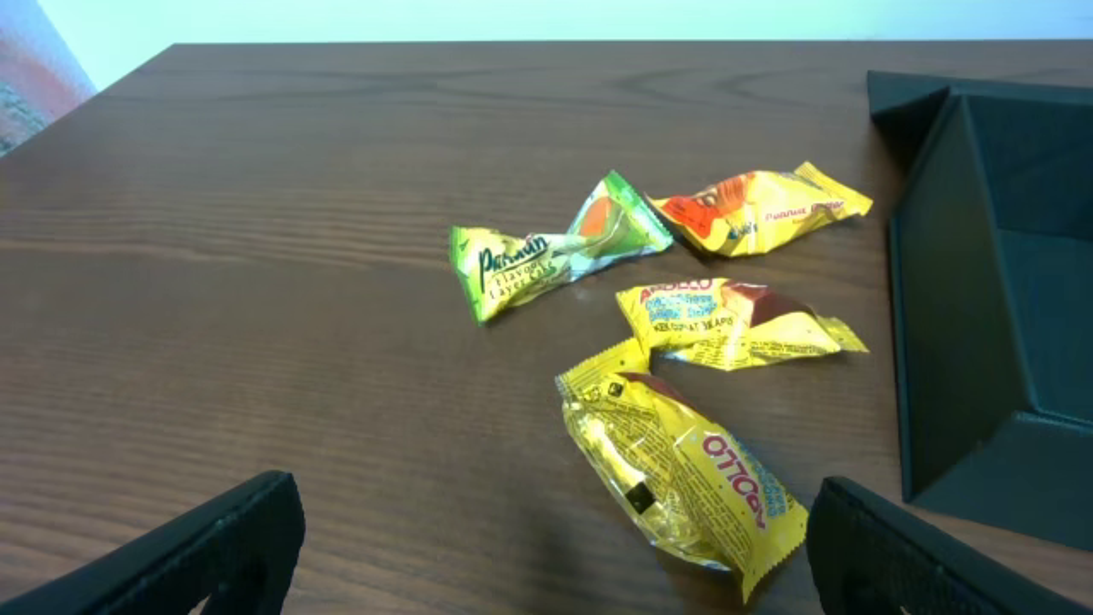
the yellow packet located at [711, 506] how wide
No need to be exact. about 5cm
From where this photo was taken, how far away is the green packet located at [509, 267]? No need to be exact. about 29cm
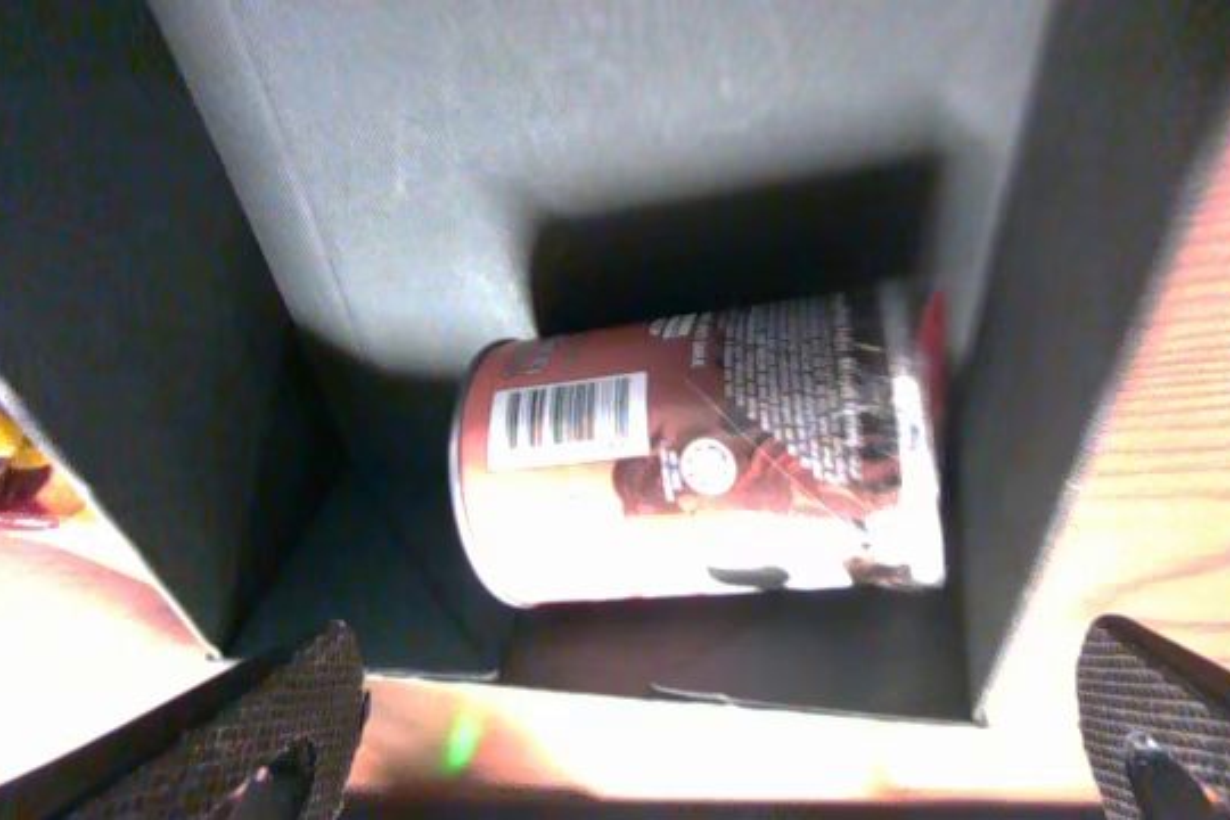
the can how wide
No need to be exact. about 6cm
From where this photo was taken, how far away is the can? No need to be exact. about 15cm
